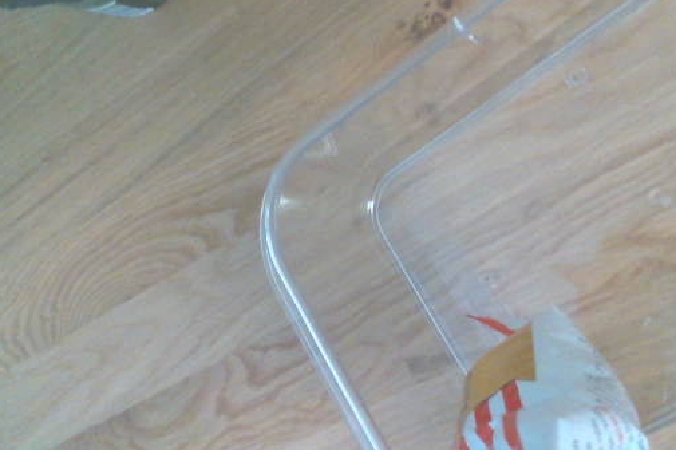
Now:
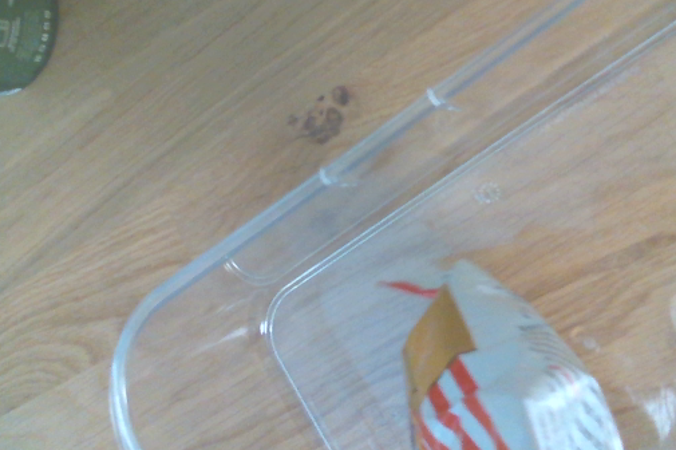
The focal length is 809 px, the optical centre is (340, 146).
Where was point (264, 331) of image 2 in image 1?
[370, 210]
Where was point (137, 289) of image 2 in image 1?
[252, 182]
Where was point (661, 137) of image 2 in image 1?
out of view
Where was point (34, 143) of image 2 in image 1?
[161, 58]
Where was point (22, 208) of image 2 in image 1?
[147, 115]
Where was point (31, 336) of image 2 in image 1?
[150, 230]
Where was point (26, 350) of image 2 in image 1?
[145, 242]
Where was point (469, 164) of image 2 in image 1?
[559, 53]
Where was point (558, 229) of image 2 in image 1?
[639, 104]
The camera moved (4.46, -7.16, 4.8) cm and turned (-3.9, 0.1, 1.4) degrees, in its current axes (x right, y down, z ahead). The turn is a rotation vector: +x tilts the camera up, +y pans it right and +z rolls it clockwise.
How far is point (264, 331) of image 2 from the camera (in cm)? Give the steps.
Same point in image 1: (370, 210)
Lens distortion: small
Without the rotation = (370, 210) rotated by (3.9, -0.1, -1.4) degrees = (369, 154)
Shift in y = 154 - 331 = -177 px
Pixels from centre = 154 - 146 = 8 px
Depth = (focal length × move down - pixels from centre × move ahead) / shift = (809 × (-7.16) - 8 × 4.8) / (-177) = (-5792.44 - 38.4) / (-177) = -5830.84 / (-177) = 32.9 cm
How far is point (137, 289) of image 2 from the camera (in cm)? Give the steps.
Same point in image 1: (252, 182)
Lens distortion: small
Without the rotation = (252, 182) rotated by (3.9, -0.1, -1.4) degrees = (251, 129)
Shift in y = 129 - 289 = -160 px
Pixels from centre = 129 - 146 = -17 px
Depth = (focal length × move down - pixels from centre × move ahead) / shift = (809 × (-7.16) - (-17) × 4.8) / (-160) = (-5792.44 - (-81.6)) / (-160) = -5710.84 / (-160) = 35.7 cm
